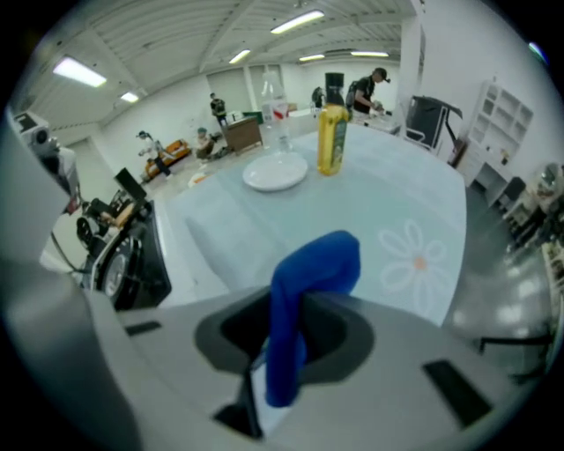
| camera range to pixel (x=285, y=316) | 0.09m |
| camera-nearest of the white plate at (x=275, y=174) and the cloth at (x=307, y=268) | The cloth |
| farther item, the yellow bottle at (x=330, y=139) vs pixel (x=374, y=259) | The yellow bottle at (x=330, y=139) |
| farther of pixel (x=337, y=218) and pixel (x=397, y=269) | Pixel (x=337, y=218) |
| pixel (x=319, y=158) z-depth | 0.27m |
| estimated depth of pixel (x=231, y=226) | 0.23m |
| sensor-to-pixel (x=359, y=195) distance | 0.23m |
